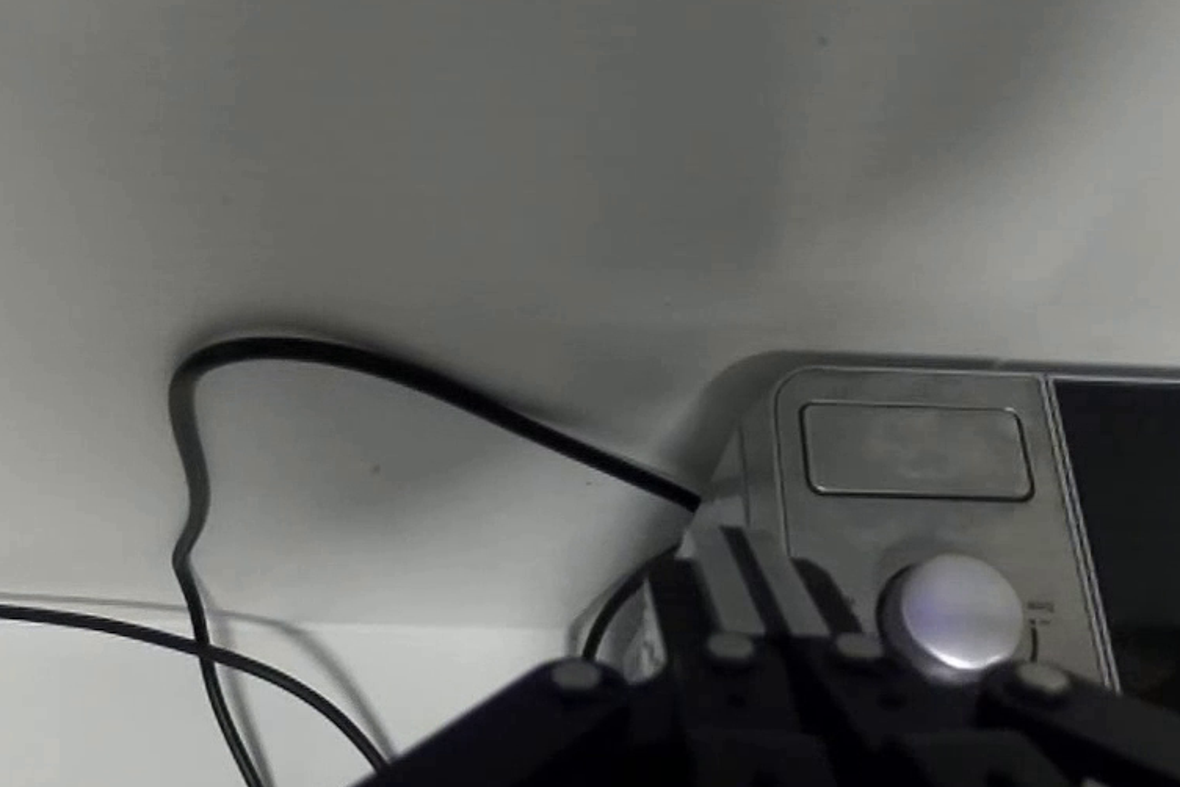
Q: If the round knob were pushed a little toward the right edge of the frame, would it get farther from the centre?
Options: yes | no
A: yes
Q: The rectangular button @ (917, 452) would fall on which page of a book spread, left or right, if the image is printed as-is?
Options: left | right
A: right
